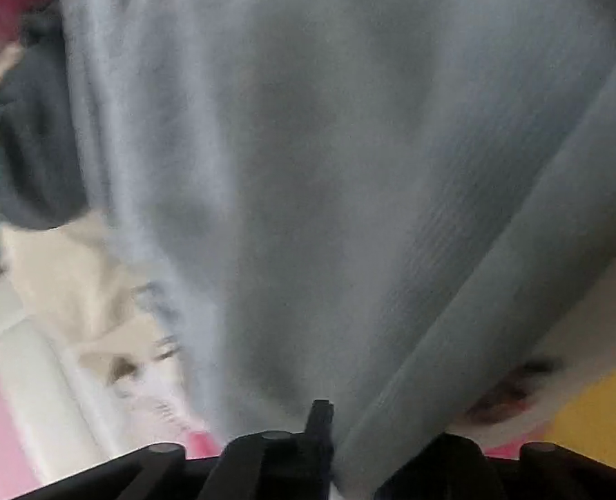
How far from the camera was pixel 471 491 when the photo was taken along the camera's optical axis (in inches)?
2.83

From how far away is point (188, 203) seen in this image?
0.245m

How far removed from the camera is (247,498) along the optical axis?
2.83 inches

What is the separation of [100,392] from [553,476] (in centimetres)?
117.6

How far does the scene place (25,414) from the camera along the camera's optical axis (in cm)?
105.7

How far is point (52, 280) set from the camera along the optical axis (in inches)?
24.03

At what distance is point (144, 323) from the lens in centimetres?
59.2

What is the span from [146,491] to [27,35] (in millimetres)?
488

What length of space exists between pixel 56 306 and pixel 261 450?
0.636 m

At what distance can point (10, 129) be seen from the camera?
19.12 inches

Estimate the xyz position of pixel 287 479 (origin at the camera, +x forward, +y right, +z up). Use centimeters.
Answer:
(8.7, -0.4, -4.2)

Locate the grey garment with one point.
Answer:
[357, 126]

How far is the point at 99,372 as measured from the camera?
2.621ft

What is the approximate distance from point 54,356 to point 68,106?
0.879 meters

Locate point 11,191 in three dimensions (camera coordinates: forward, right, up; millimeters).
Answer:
(520, -341, 72)
